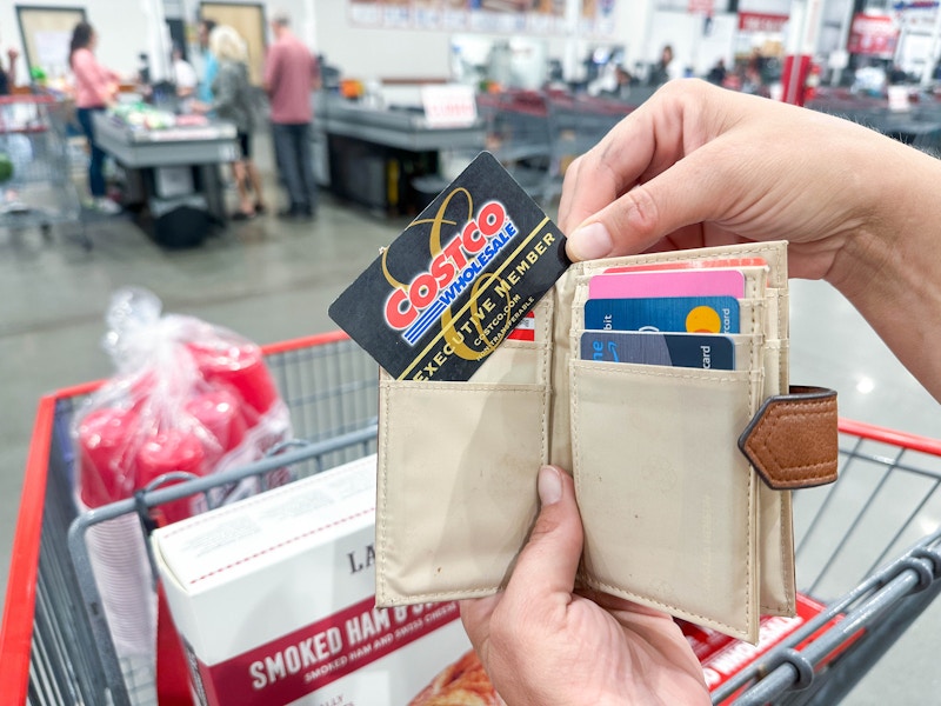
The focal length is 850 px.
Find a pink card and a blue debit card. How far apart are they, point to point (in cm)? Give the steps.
Pink card: at (668, 284), depth: about 43.1 cm
Blue debit card: at (663, 314), depth: about 43.6 cm
Difference across the image: about 1.5 cm
Depth difference = 43.6 - 43.1 = 0.5 cm
Total distance = sqrt(difference across the image^2 + depth difference^2) = sqrt(1.5^2 + 0.5^2) = 1.6 cm
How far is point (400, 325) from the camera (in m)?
0.477
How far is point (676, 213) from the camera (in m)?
0.515
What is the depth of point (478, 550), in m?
0.499
